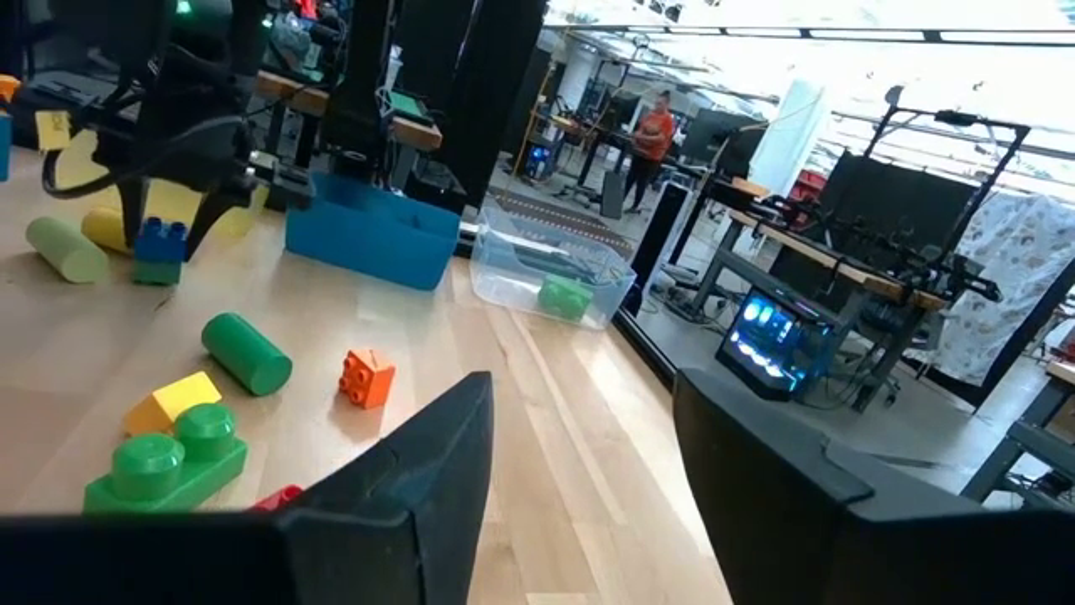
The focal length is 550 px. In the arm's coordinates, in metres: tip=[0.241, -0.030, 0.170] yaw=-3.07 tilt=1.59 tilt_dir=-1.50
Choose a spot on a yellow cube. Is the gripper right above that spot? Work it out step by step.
Yellow cube: at (192, 392)
Going straight down, the gripper lands: below the image
Offset right in the image ≈ -0.146 m
Offset up in the image ≈ 0.160 m
Image right, in the arm's axes = (cos(yaw), sin(yaw)) = (cos(-3.07), sin(-3.07)) = (-0.997, -0.072)
Image up, in the arm's axes = (-sin(yaw), cos(yaw)) = (0.072, -0.997)
Move = offset right × image right + offset up × image up = -0.146 × (-0.997, -0.072) + 0.160 × (0.072, -0.997) = (0.157, -0.149) m
Goal = tip + move = (0.241, -0.030) + (0.157, -0.149) = (0.398, -0.179) m
Distance to move = √(0.157² + (-0.149)²) = 0.216 m
Lined up (within 0.02 m)? 0.216 ≥ 0.02, so no
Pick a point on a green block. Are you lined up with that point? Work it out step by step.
Green block: at (170, 471)
Going straight down, the gripper lands: below the image
Offset right in the image ≈ -0.126 m
Offset up in the image ≈ 0.107 m
Image right, in the arm's axes = (cos(yaw), sin(yaw)) = (cos(-3.07), sin(-3.07)) = (-0.997, -0.072)
Image up, in the arm's axes = (-sin(yaw), cos(yaw)) = (0.072, -0.997)
Move = offset right × image right + offset up × image up = -0.126 × (-0.997, -0.072) + 0.107 × (0.072, -0.997) = (0.133, -0.098) m
Goal = tip + move = (0.241, -0.030) + (0.133, -0.098) = (0.374, -0.128) m
Distance to move = √(0.133² + (-0.098)²) = 0.165 m
Lined up (within 0.02 m)? 0.165 ≥ 0.02, so no
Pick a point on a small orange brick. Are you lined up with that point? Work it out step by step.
Small orange brick: at (367, 377)
Going straight down, the gripper lands: below the image
Offset right in the image ≈ -0.071 m
Offset up in the image ≈ 0.240 m
Image right, in the arm's axes = (cos(yaw), sin(yaw)) = (cos(-3.07), sin(-3.07)) = (-0.997, -0.072)
Image up, in the arm's axes = (-sin(yaw), cos(yaw)) = (0.072, -0.997)
Move = offset right × image right + offset up × image up = -0.071 × (-0.997, -0.072) + 0.240 × (0.072, -0.997) = (0.088, -0.234) m
Goal = tip + move = (0.241, -0.030) + (0.088, -0.234) = (0.329, -0.264) m
Distance to move = √(0.088² + (-0.234)²) = 0.250 m
Lined up (within 0.02 m)? 0.250 ≥ 0.02, so no
